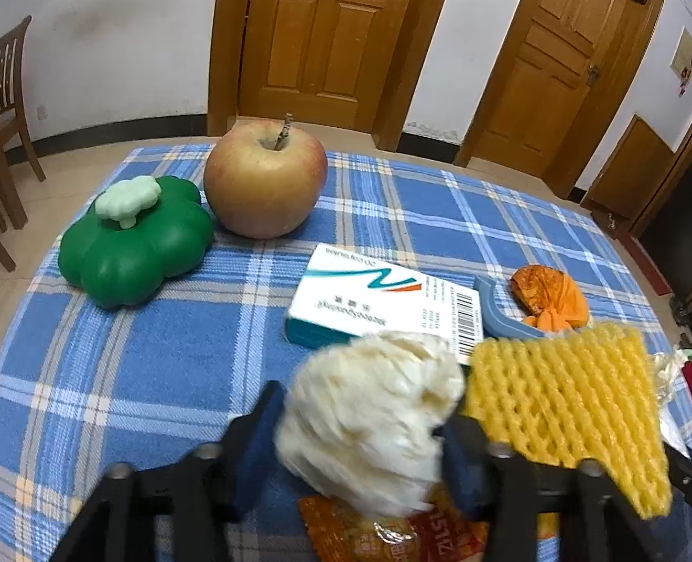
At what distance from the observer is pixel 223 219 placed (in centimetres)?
16.2

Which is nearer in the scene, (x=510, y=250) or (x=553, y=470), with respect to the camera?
(x=553, y=470)

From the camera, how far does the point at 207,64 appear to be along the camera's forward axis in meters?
1.151

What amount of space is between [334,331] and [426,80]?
1.608m

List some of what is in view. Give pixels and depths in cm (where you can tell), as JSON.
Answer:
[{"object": "crumpled paper wad", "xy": [370, 421], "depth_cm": 7.8}, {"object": "orange snack wrapper", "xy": [399, 547], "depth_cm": 7.3}, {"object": "yellow foam net", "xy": [566, 416]}]

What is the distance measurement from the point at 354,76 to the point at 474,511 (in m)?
1.838

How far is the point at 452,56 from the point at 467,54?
0.085 metres

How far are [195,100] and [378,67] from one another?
945 mm

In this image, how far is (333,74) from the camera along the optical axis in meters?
1.476

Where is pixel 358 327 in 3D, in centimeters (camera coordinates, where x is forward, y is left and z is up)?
(13.1, -0.5, -1.9)

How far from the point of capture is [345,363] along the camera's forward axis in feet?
0.288

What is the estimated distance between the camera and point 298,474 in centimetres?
8.8

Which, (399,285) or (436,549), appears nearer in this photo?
(436,549)

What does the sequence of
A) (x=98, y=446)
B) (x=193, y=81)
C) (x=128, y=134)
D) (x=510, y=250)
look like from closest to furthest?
(x=98, y=446), (x=510, y=250), (x=193, y=81), (x=128, y=134)

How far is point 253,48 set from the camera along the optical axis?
133.7 cm

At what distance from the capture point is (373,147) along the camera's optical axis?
1.607 m

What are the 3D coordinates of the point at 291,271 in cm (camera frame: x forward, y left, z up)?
(17.1, 2.9, 0.5)

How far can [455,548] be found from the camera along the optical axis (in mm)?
73
